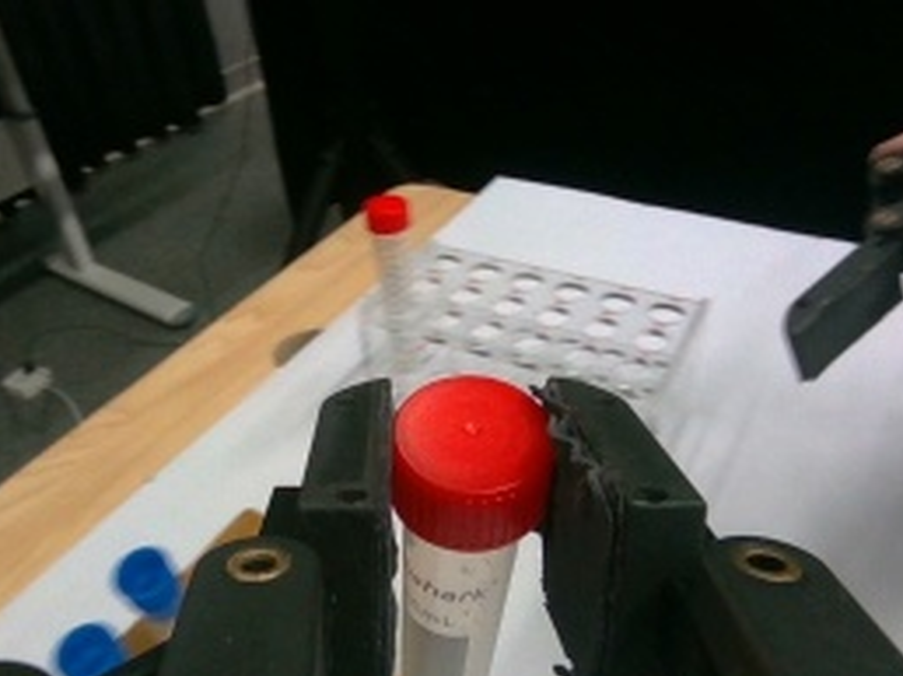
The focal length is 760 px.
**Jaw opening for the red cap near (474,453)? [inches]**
That'd be about 0.7 inches.

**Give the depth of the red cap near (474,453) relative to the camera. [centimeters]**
Looks like 8.4 centimeters.

